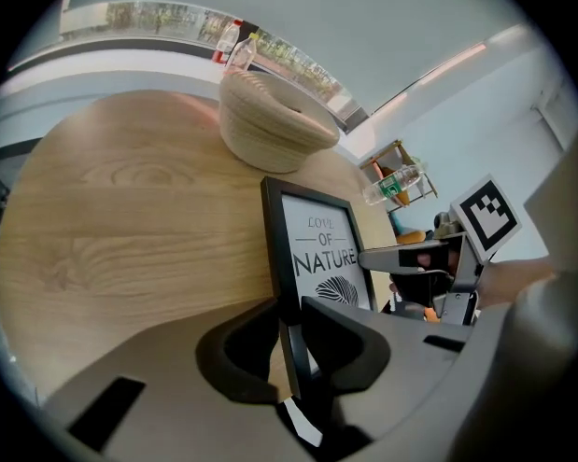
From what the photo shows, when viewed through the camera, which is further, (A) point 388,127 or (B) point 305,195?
(A) point 388,127

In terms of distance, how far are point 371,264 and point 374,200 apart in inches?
13.33

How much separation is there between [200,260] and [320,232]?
13.1 centimetres

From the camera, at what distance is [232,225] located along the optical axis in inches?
6.56

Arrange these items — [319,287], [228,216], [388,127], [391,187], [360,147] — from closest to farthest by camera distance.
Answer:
[319,287], [228,216], [391,187], [388,127], [360,147]

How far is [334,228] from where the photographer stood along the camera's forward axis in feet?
0.523

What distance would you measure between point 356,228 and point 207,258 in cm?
18.6

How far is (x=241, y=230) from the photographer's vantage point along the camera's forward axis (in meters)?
0.172

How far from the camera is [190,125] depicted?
6.74 inches

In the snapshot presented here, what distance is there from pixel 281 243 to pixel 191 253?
97 millimetres

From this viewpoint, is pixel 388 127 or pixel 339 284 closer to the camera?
pixel 339 284

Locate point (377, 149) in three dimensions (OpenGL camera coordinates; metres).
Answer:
(0.695, 0.639, -0.904)

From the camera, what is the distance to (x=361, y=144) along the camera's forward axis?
96.2 centimetres

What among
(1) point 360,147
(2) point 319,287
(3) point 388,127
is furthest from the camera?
(1) point 360,147

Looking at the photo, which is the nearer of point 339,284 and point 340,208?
point 339,284

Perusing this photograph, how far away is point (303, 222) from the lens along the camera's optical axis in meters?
0.141

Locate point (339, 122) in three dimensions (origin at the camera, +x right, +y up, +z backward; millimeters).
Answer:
(424, 918, -977)

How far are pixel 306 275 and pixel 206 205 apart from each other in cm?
14.0

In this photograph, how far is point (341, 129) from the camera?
1.032 m

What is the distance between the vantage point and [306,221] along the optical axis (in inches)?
5.63

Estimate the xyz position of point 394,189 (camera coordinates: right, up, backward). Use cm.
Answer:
(32.5, 12.7, -36.5)

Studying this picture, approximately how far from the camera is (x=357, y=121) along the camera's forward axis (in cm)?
94.1

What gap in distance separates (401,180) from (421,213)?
200.5 cm
